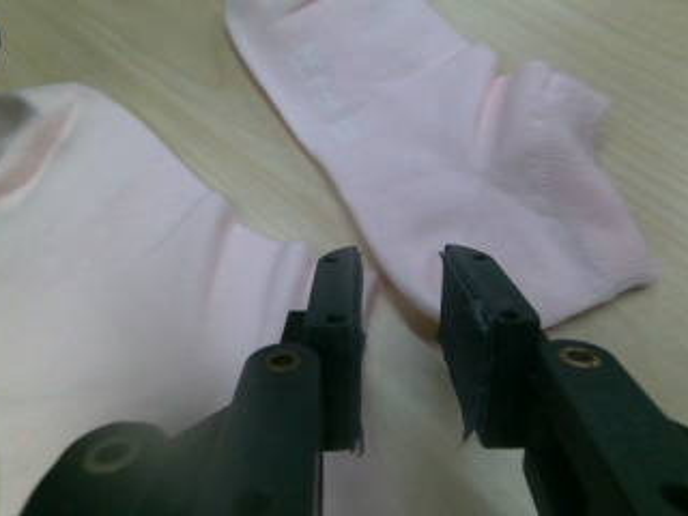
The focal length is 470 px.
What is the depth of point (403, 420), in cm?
11.5
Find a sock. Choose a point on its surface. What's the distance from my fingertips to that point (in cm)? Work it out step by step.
Where the fingertips would meet: pixel (397, 284), depth ≈ 11.2 cm
Sock: pixel (448, 145), depth ≈ 15.7 cm
Ahead = object depth - fingertip depth = 15.7 - 11.2 = 4.5 cm
Right of the fingertips ≈ 2.1 cm
Down from the fingertips ≈ -4.4 cm
Straight-line distance = √(ahead² + right² + down²) = √(4.5² + 2.1² + (-4.4)²) = 6.6 cm
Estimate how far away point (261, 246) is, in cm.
13.9
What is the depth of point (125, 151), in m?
0.156
